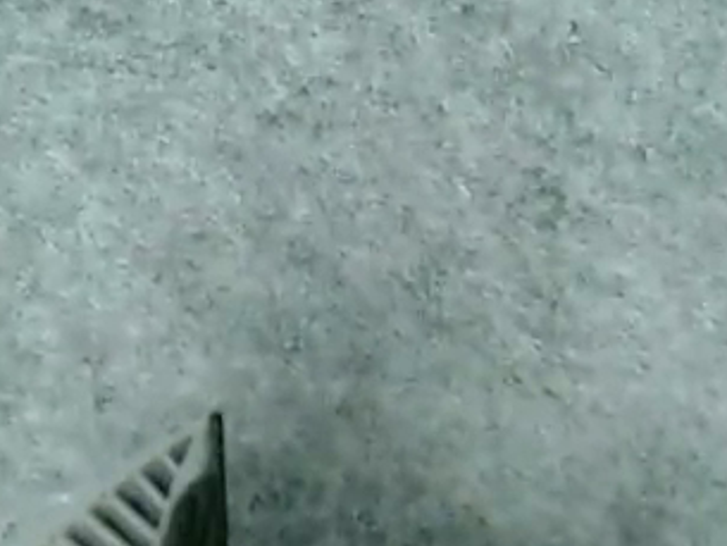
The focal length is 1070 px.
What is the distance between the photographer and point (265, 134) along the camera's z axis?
0.683 feet

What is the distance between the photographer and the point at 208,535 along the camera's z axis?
11.5cm

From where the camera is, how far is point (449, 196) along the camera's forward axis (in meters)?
0.220

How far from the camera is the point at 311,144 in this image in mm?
211

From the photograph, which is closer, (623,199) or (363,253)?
(363,253)

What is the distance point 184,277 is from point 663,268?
0.355 feet

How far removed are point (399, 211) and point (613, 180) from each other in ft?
0.187

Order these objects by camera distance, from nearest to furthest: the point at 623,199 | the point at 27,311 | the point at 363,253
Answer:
the point at 27,311 < the point at 363,253 < the point at 623,199

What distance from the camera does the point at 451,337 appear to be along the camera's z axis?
0.206m

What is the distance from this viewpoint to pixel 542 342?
0.702 ft

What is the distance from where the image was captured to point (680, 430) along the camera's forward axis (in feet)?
0.718

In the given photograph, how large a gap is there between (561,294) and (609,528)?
0.048 metres

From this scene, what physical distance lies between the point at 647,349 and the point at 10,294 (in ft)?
0.418

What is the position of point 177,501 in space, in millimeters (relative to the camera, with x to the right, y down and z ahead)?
(-19, 23, 107)

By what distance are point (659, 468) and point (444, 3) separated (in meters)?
0.112

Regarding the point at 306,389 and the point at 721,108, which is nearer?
the point at 306,389

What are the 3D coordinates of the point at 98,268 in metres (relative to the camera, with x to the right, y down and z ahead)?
(-0.045, -0.001, 0.183)

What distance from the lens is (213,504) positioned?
0.116 metres

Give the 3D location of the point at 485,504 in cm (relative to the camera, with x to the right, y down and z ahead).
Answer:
(2.2, 4.1, 19.4)

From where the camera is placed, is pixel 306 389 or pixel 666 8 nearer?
pixel 306 389

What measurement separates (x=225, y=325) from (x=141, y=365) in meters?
0.017

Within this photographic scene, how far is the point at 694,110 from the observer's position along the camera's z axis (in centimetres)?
26.3

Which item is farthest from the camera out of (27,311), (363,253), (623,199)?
(623,199)
